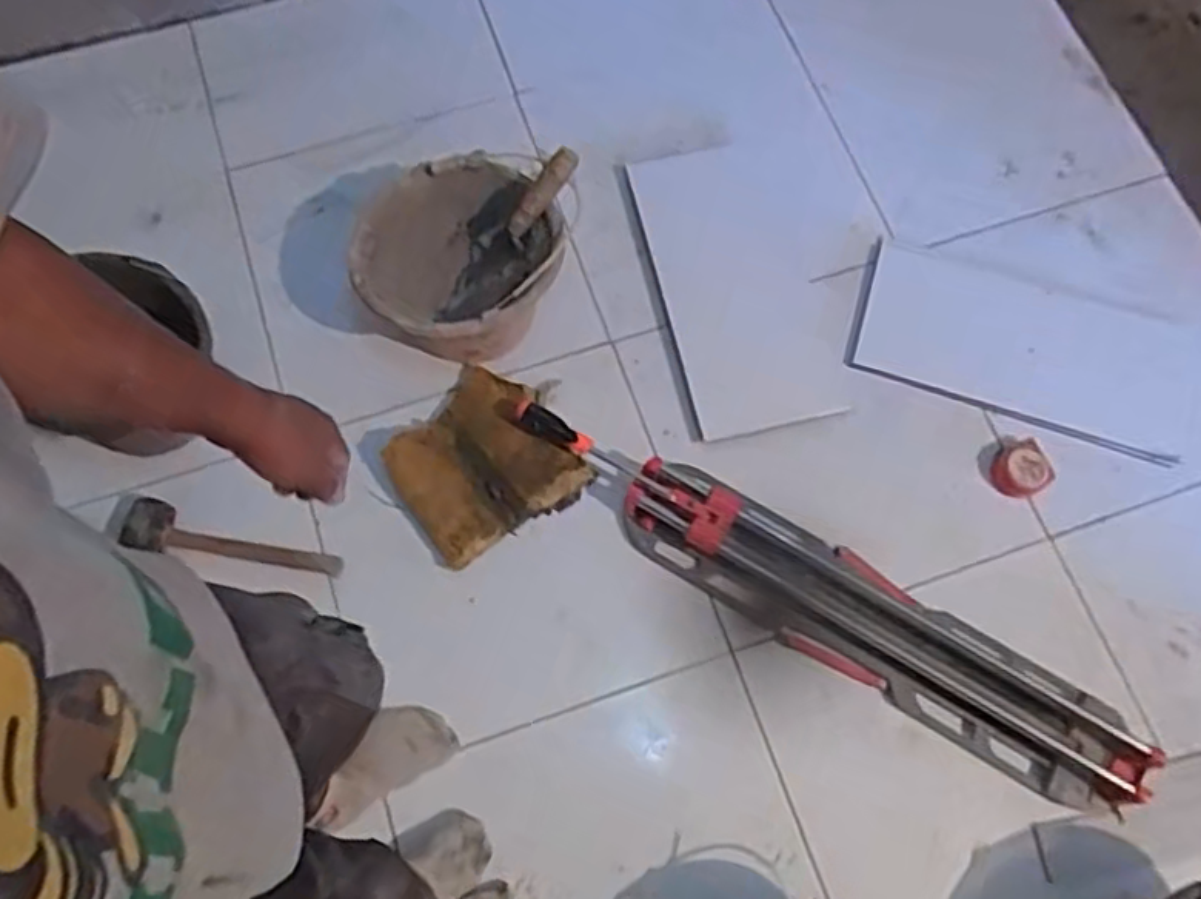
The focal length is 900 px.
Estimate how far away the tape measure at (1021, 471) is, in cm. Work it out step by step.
Edge pixels: (987, 473), (1055, 473)
Physical size ≈ 9.9 cm
Apparent size = 1055 − 987 = 68 px
Distance from the camera = focal length × physical size ÷ apparent size = 900 × 9.9 ÷ 68 = 131.0 cm
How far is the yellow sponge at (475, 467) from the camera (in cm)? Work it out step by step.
Edge pixels: (388, 482), (558, 382)
Physical size ≈ 28.6 cm
Apparent size = √((558 − 388)² + (482 − 382)²) = 197 px
Distance from the camera = focal length × physical size ÷ apparent size = 900 × 28.6 ÷ 197 = 130.7 cm
